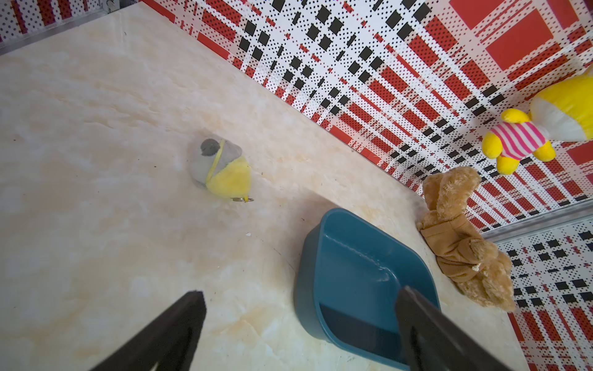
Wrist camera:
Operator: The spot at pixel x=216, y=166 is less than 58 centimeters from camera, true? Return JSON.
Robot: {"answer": true}
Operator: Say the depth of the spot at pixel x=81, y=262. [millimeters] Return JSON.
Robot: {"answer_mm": 189}
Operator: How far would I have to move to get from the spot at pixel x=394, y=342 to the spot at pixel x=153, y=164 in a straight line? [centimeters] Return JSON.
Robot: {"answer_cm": 42.8}
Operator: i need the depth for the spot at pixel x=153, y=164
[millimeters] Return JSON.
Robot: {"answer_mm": 263}
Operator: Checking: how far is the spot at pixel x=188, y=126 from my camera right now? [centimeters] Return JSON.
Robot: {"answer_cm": 31.7}
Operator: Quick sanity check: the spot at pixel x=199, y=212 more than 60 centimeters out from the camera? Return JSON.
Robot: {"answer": false}
